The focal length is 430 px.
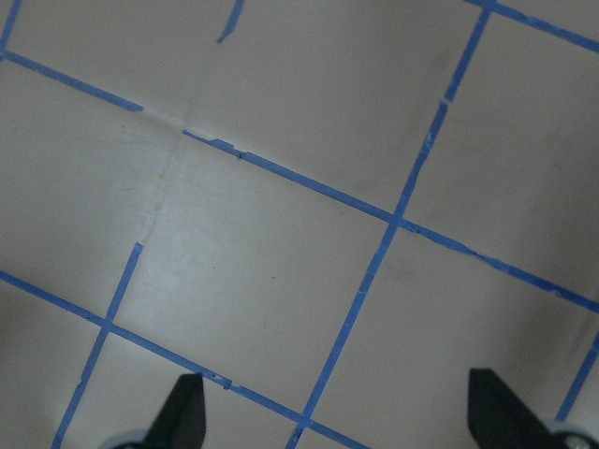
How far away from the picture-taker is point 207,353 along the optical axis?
0.481m

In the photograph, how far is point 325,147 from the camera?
46.1cm

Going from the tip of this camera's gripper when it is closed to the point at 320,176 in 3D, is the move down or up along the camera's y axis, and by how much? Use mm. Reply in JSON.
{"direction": "up", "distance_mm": 108}

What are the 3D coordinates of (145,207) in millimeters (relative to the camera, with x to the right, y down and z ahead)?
(-177, -16, 482)

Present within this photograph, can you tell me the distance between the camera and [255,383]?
1.564 feet

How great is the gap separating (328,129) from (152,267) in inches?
9.71

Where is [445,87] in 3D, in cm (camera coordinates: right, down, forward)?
(14.5, -13.9, 44.6)

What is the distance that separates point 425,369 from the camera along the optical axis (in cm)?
45.8

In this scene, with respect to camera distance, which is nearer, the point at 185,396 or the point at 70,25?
the point at 185,396

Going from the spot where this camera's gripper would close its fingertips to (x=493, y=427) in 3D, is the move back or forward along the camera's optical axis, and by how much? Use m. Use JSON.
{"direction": "back", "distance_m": 0.034}

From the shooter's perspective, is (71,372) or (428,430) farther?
(71,372)

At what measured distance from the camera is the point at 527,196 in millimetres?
442

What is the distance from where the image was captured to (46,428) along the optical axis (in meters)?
0.504

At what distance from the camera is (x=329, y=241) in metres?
0.463

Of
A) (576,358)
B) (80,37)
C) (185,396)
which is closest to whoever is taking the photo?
(185,396)

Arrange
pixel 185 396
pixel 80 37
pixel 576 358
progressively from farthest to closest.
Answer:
pixel 80 37, pixel 576 358, pixel 185 396

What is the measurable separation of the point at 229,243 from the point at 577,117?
1.255ft

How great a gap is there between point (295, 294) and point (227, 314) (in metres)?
0.079

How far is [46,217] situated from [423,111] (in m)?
0.435

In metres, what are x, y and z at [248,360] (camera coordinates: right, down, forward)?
(-0.062, 0.153, 0.477)

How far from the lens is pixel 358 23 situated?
45.3cm

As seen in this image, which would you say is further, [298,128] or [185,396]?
[298,128]

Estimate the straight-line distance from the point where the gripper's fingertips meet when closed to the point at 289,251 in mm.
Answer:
311

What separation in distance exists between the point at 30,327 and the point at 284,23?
1.476 feet

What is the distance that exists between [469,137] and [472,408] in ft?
1.170

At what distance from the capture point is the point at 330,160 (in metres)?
0.460

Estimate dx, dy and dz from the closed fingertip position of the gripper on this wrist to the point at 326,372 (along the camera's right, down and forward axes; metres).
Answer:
(0.012, 0.104, 0.309)
